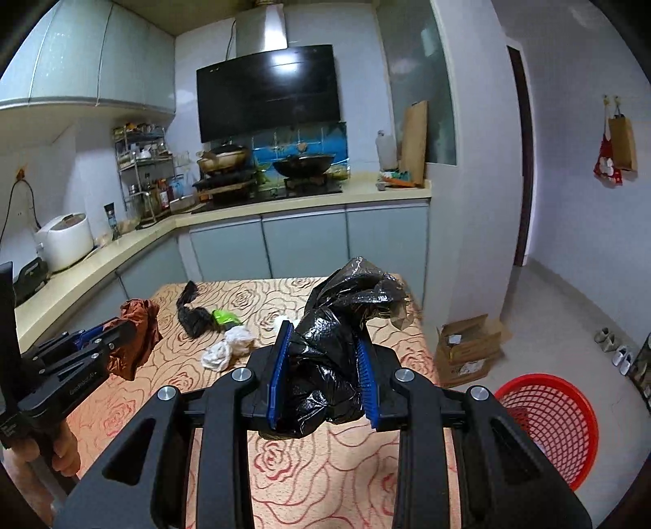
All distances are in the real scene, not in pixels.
Prompt: dist point (244, 201) to point (456, 94)?
Response: Roughly 998 millimetres.

Prompt: Nearer to camera: point (298, 267), or point (470, 207)?
Response: That would be point (470, 207).

Prompt: Of point (126, 344) and point (244, 201), is the latter farther from the camera?
Response: Yes.

